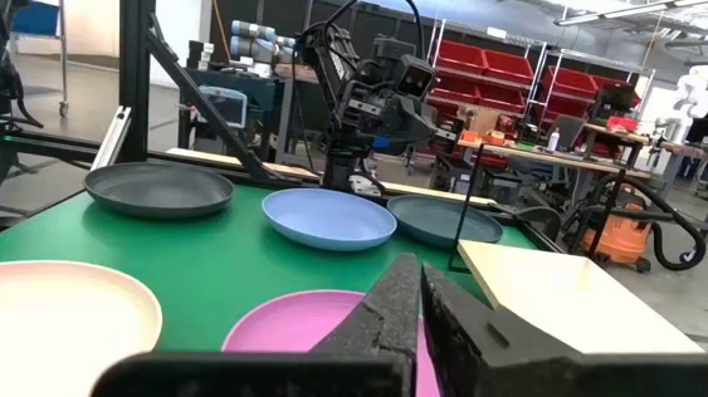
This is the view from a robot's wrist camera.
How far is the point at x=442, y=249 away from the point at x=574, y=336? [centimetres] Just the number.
24.9
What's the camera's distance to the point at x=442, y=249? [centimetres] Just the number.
59.4
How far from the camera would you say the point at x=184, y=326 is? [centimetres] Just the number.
34.4
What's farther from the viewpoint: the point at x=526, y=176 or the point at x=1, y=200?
point at x=526, y=176
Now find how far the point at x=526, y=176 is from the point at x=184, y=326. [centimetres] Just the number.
346.4
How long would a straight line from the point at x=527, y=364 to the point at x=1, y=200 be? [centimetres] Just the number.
290.3
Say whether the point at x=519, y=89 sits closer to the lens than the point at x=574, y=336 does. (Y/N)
N
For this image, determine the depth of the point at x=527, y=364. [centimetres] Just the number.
4.4
